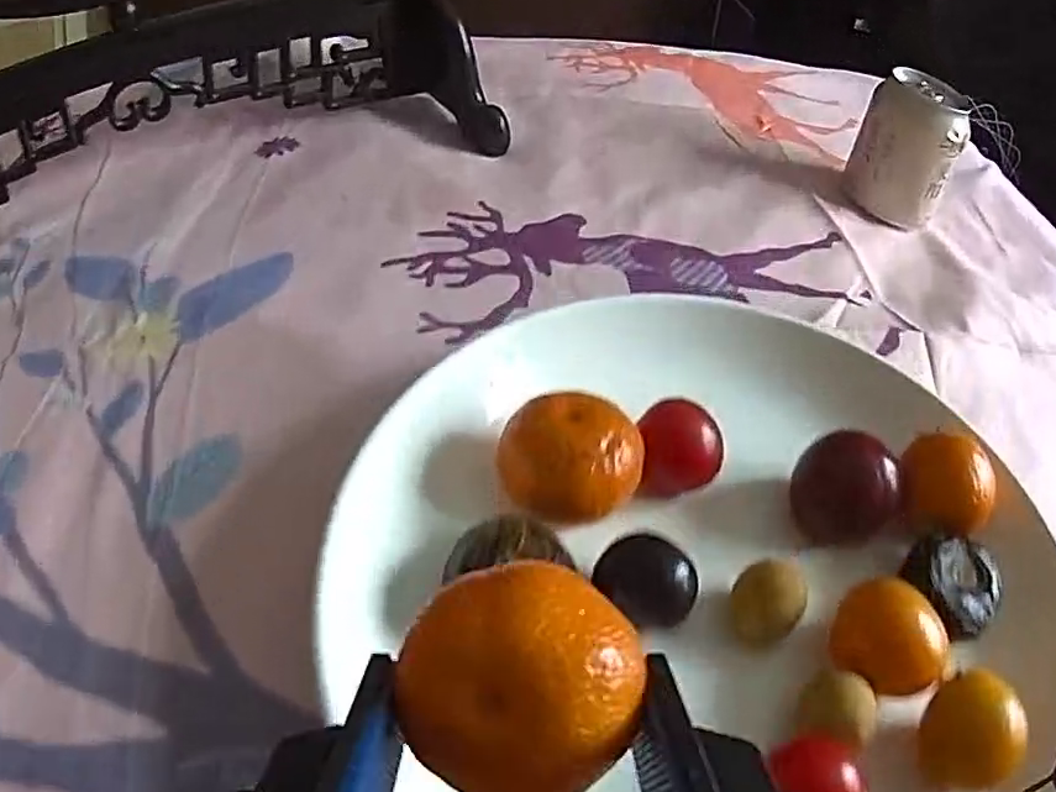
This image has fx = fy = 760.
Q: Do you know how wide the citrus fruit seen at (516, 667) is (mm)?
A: Somewhere near 37 mm.
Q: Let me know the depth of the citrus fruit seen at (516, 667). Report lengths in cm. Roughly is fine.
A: Its depth is about 11 cm.
